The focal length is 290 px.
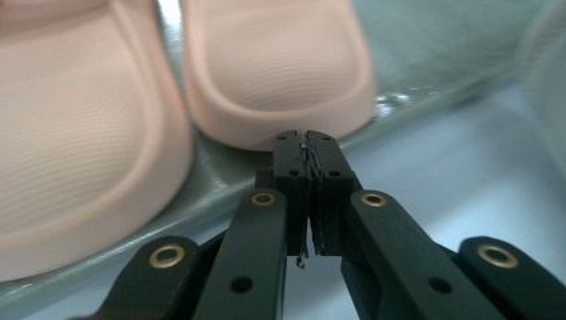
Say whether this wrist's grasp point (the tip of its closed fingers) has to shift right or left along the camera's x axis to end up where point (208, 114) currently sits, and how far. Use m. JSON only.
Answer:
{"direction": "left", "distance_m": 0.039}

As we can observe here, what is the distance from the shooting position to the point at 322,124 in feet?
0.390

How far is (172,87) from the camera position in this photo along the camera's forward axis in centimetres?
12.7

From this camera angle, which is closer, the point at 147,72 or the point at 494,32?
the point at 147,72

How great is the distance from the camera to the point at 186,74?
0.407ft

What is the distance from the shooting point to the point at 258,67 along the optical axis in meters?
0.118

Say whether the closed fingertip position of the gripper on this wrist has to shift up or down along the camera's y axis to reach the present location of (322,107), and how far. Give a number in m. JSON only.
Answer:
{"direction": "up", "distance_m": 0.029}

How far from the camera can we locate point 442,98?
0.150 meters

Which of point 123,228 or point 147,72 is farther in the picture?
point 147,72

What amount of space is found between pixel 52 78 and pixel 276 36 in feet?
0.301

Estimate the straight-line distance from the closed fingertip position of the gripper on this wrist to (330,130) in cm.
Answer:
2.4

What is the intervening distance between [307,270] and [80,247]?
0.253 ft

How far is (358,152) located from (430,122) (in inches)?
1.75

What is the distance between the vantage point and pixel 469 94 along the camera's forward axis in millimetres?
156

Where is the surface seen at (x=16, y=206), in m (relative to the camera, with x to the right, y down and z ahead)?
(-0.079, 0.014, 0.086)

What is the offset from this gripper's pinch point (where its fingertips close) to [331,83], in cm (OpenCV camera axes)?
(1.0, -3.9, 0.4)

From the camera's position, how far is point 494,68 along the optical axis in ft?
0.538

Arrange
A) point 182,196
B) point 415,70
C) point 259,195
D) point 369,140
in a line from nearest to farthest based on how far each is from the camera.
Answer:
point 259,195, point 182,196, point 369,140, point 415,70

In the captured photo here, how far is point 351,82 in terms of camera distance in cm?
11.9

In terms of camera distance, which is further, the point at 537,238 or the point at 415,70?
the point at 415,70

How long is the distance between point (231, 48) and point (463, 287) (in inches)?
4.50

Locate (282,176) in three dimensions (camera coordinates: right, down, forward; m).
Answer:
(0.000, 0.005, 0.080)

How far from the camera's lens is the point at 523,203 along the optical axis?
0.125m

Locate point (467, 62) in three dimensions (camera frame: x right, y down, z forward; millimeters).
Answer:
(108, -58, 169)

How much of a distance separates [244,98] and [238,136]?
15mm

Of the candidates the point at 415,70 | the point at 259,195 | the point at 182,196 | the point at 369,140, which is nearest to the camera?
the point at 259,195
